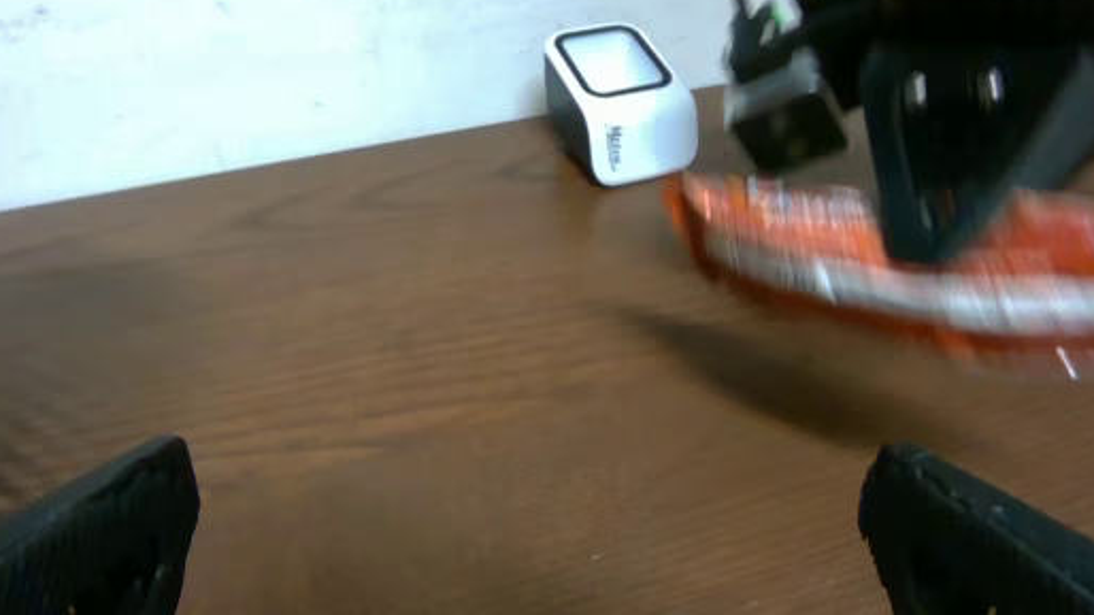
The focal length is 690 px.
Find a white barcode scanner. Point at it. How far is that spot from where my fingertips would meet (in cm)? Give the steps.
Where the fingertips would meet: at (518, 478), depth ≈ 9.5 cm
White barcode scanner: at (620, 105), depth ≈ 49.4 cm
Forward = object depth − fingertip depth = 49.4 − 9.5 = 39.9 cm
Right of the fingertips ≈ 6.9 cm
Down from the fingertips ≈ -12.5 cm
Total distance = √(forward² + right² + down²) = √(39.9² + 6.9² + (-12.5)²) = 42.4 cm
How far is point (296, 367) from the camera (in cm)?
36.8
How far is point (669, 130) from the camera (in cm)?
50.5
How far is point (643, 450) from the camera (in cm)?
30.8
